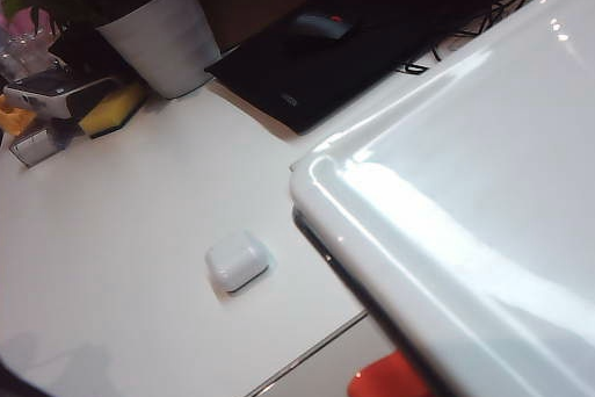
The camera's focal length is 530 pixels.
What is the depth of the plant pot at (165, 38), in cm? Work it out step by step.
True size ≈ 13.2 cm
Opposite edges: (132, 65), (206, 24)
Apparent size = √((206 - 132)² + (65 - 24)²) = 85 px
Depth = focal length × true size / apparent size = 530 × 13.2 / 85 = 82.3 cm
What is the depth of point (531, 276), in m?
0.089
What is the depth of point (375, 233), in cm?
11.5
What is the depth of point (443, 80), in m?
0.151
